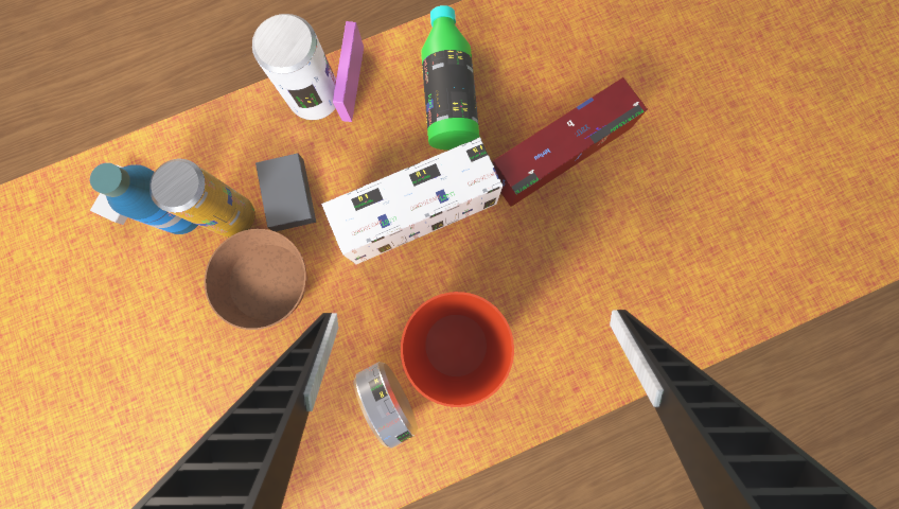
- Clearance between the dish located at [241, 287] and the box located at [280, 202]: 0.010 metres
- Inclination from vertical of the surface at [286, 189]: 90°
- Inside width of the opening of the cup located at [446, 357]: 0.094 metres
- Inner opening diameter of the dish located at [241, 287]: 0.107 metres
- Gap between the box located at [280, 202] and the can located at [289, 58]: 0.050 metres
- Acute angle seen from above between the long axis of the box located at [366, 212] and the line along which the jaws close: 23°
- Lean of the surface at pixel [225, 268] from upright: 19°
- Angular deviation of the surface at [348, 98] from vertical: 1°
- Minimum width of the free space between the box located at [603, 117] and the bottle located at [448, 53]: 0.037 metres
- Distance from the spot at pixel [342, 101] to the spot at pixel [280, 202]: 0.136 metres
